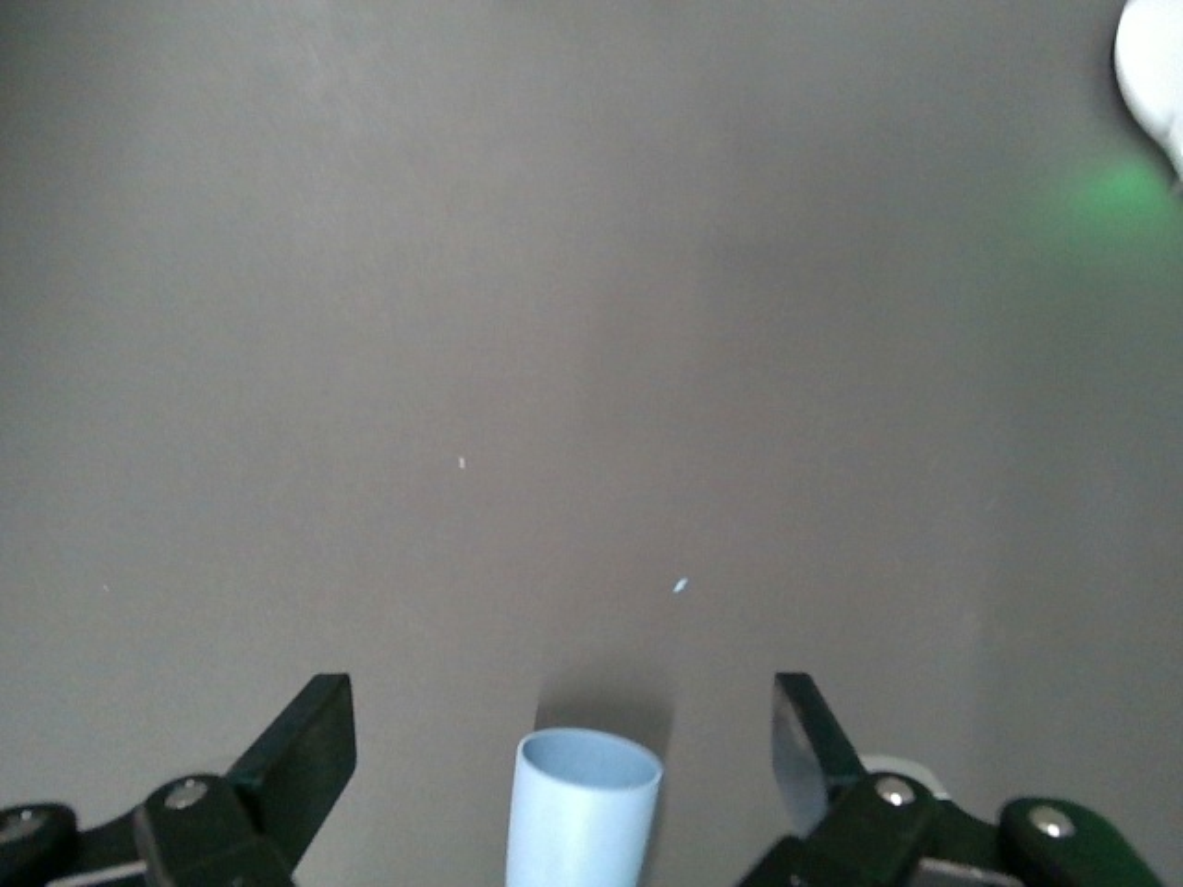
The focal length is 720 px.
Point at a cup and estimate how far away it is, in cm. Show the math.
Position in the image: (561, 850)
Opposite edges: (510, 804), (652, 816)
Span in pixels = √((652 − 510)² + (816 − 804)²) = 143 px
True span ≈ 7.4 cm
Distance from the camera = focal length × true span ÷ span in pixels = 720 × 7.4 ÷ 143 = 37.3 cm
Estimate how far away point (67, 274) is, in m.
0.41
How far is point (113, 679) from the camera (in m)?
0.39
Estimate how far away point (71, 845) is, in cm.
9.8
